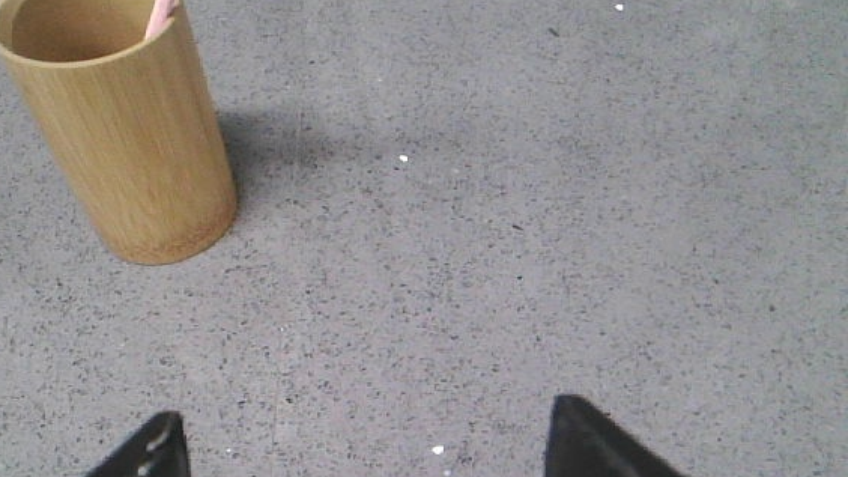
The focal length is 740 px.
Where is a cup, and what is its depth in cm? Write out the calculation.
Pixel: (121, 107)
Opposite edges: (50, 148), (201, 66)
Apparent size = sqrt((201 - 50)^2 + (148 - 66)^2) = 172 px
Physical size ≈ 7.5 cm
Distance from the camera = focal length * physical size / apparent size = 740 * 7.5 / 172 = 32.3 cm
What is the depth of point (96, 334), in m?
0.36
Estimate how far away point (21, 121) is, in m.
0.47
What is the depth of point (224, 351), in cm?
35.5
